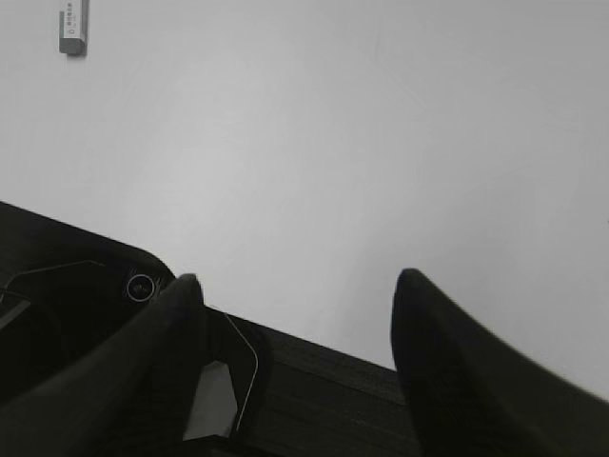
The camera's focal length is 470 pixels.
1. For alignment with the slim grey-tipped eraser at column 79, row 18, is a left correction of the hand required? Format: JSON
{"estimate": true}
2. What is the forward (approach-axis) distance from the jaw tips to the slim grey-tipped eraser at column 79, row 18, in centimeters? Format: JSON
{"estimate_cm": 27.1}
